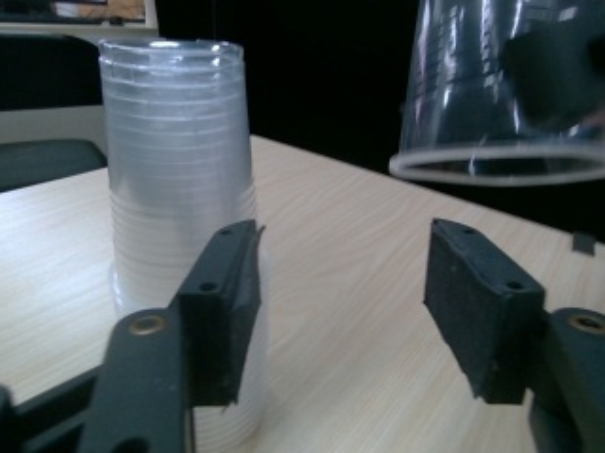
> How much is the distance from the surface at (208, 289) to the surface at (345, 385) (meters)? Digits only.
0.193
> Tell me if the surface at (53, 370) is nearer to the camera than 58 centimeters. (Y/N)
Y
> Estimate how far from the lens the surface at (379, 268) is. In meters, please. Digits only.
0.359
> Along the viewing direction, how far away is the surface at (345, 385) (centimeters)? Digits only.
24.6
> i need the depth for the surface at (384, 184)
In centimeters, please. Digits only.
53.0
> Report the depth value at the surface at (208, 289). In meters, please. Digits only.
0.077
